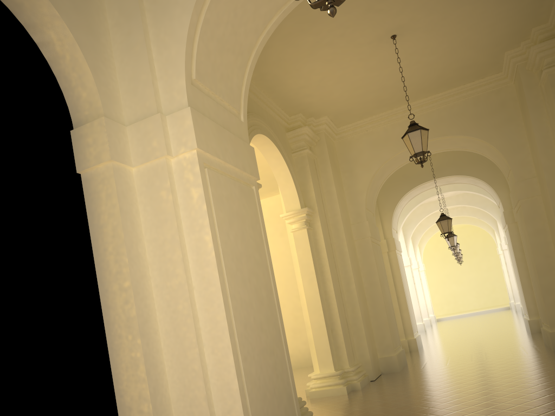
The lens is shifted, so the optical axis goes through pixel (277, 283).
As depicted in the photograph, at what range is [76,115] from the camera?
4.69 meters

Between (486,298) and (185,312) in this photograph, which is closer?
(185,312)

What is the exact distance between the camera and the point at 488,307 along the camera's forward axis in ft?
112

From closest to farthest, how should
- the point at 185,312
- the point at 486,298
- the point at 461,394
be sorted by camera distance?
the point at 185,312
the point at 461,394
the point at 486,298

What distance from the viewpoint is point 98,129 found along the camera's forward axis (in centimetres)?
454

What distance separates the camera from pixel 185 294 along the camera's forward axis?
456 centimetres

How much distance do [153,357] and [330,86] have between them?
797 centimetres

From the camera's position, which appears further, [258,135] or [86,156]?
[258,135]

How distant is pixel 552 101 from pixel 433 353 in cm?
782

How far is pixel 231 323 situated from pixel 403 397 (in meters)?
5.31

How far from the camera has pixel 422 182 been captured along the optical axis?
53.6ft

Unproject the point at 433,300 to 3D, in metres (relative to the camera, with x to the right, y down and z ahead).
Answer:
(12.27, 1.31, 37.26)

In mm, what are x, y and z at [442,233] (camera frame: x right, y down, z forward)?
(5050, -1529, 14524)

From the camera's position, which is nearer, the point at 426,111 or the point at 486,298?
the point at 426,111

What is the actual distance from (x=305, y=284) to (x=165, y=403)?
674cm

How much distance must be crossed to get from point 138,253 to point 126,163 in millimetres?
903

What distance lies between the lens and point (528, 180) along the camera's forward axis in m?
11.1

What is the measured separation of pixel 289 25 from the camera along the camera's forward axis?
7905mm

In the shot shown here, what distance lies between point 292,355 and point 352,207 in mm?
7366

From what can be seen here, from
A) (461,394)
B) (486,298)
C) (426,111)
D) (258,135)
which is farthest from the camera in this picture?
(486,298)

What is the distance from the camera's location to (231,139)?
5388mm

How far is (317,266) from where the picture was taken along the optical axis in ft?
36.6

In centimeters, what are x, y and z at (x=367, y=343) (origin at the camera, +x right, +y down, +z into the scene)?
(218, 146, 1153)
